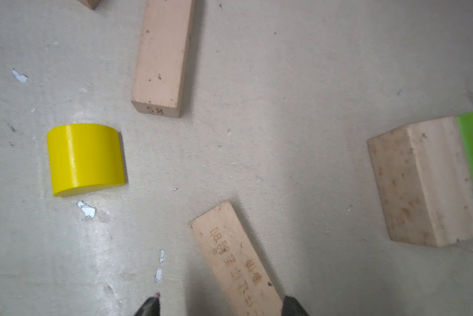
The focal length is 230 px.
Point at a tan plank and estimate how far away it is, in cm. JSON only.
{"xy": [228, 250], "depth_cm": 11.6}
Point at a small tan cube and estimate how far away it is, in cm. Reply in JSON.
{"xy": [418, 157], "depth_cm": 11.2}
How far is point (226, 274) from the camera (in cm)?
11.5
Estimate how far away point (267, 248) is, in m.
0.132
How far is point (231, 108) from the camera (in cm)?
13.6
